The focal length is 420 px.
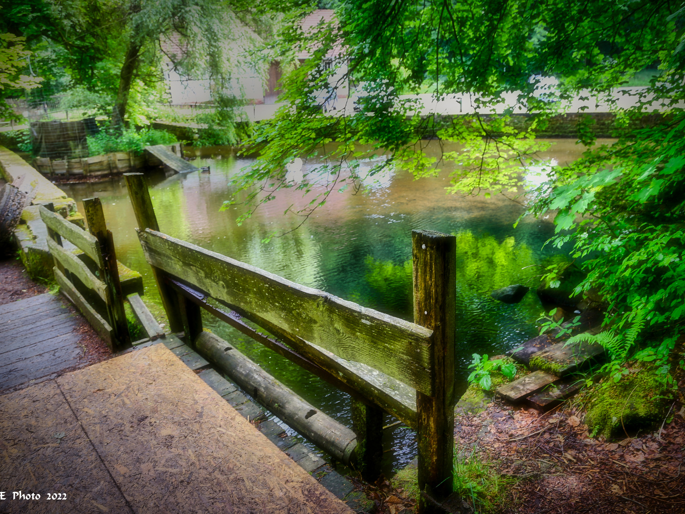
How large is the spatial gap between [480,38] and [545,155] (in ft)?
41.1

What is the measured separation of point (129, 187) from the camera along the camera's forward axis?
3540 millimetres

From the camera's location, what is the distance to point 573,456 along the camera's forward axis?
2777mm

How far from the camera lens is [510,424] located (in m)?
3.37

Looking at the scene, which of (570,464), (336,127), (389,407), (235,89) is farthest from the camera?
(235,89)

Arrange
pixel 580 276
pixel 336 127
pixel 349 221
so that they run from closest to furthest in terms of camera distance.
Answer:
pixel 336 127 < pixel 580 276 < pixel 349 221

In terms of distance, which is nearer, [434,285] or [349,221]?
[434,285]

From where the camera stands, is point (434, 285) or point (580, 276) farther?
point (580, 276)

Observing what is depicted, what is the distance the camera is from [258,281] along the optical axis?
2.41 m

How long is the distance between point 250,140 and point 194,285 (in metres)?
2.01

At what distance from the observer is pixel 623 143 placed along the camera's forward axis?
13.2ft

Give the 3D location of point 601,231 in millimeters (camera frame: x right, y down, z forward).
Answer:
(2406, -237, 3897)

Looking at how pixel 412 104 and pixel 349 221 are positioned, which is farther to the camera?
pixel 349 221

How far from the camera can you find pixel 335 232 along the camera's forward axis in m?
9.38

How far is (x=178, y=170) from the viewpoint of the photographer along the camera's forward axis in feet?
50.4

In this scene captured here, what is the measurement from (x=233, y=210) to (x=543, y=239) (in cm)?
737

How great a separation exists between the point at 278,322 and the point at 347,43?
311cm

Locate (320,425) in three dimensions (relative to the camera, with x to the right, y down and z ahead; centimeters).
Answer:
(-15, 117, 293)

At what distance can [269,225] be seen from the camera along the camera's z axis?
390 inches

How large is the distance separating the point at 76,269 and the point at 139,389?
69.2 inches

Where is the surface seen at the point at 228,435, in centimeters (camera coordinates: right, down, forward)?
(-62, 98, 232)

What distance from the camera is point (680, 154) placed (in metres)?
3.12

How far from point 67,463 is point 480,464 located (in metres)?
2.48
